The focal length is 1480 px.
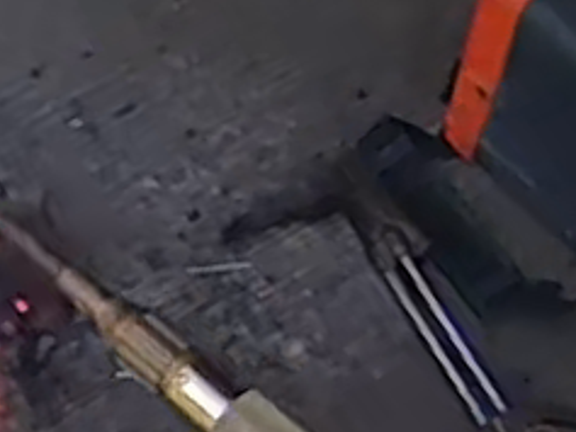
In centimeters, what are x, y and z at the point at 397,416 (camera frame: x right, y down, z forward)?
(6.0, 11.0, 81.2)

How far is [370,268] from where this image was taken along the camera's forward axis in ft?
2.738

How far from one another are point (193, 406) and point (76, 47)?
1.260 ft

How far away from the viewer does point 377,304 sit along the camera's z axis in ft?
2.726

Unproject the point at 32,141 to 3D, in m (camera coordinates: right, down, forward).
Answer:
(-0.152, -0.044, 0.876)

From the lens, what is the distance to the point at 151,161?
0.873m

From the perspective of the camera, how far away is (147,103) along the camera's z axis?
889mm

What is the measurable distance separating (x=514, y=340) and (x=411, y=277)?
0.245 ft

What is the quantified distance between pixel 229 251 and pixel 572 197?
19.6 cm

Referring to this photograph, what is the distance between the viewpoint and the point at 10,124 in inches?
34.63

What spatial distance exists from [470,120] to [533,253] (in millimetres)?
84

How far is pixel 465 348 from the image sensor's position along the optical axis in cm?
81.7

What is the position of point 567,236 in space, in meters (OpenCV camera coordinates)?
(0.153, 0.011, 0.811)

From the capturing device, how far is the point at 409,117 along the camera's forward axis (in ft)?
3.057

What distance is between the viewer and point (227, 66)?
903 millimetres

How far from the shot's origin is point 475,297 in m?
0.857
